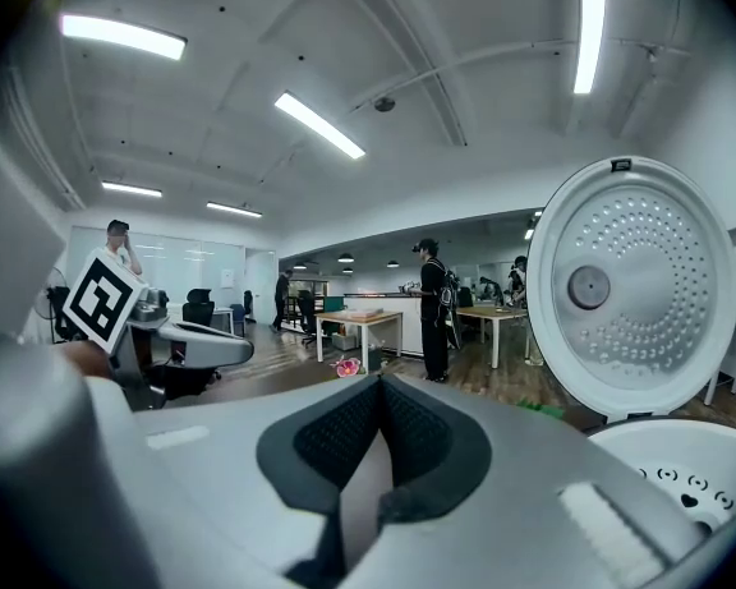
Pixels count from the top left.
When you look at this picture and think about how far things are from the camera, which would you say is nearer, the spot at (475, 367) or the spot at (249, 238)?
the spot at (475, 367)
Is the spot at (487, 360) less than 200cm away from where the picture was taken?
nope
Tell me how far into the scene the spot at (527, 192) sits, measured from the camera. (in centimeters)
around 185cm
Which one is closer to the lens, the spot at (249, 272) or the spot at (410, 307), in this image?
the spot at (410, 307)
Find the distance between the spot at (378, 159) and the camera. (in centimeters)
around 301cm
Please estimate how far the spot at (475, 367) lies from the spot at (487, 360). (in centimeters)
around 29cm
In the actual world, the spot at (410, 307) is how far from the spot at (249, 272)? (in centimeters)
around 408cm
